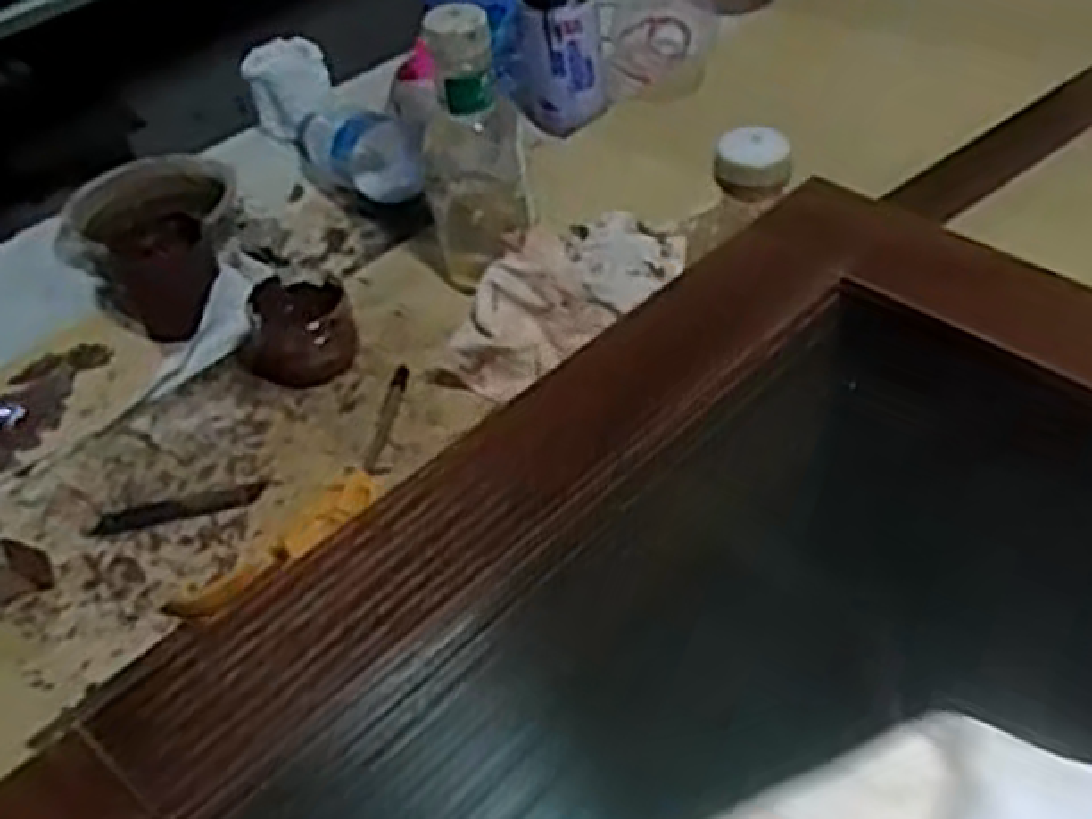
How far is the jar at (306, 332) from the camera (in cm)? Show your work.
Edges: (239, 350), (359, 349)
Real size ≈ 7.8 cm
Apparent size = √((359 − 239)² + (350 − 349)²) = 120 px
Focal length ≈ 1270 px
Distance = focal length × real size ÷ apparent size = 1270 × 7.8 ÷ 120 = 82.5 cm
